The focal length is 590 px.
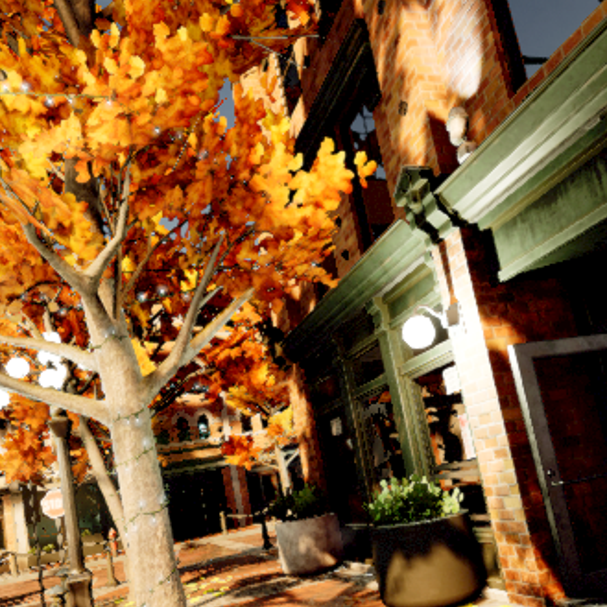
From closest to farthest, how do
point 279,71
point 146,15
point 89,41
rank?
point 146,15 → point 89,41 → point 279,71

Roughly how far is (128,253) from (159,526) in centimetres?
656

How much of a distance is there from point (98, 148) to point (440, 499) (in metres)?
4.31

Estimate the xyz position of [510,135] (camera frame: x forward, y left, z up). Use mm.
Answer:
(4907, -1599, 1248)

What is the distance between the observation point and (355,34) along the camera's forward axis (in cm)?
737

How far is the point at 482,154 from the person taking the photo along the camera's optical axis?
5185 millimetres

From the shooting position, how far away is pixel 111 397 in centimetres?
432

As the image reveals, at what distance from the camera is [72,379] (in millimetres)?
6863

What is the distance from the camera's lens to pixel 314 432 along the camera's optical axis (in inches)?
386

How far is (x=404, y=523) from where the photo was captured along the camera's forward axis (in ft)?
18.7

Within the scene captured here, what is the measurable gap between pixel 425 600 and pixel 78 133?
467 cm

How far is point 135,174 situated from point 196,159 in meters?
8.22

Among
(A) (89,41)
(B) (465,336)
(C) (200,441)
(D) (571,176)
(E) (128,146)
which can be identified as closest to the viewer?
(E) (128,146)

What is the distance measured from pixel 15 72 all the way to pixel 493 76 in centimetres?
375

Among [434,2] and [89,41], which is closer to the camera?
[89,41]

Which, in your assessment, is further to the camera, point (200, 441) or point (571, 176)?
point (200, 441)

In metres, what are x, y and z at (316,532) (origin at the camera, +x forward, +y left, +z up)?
(8.60, -0.20, -3.53)

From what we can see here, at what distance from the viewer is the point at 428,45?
6.24 meters

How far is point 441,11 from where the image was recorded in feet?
20.1

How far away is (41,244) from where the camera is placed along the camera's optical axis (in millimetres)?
3801

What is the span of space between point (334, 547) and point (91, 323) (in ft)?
19.4

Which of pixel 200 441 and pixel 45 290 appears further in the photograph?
pixel 200 441

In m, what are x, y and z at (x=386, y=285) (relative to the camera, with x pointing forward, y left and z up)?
(7.06, -0.97, 0.16)
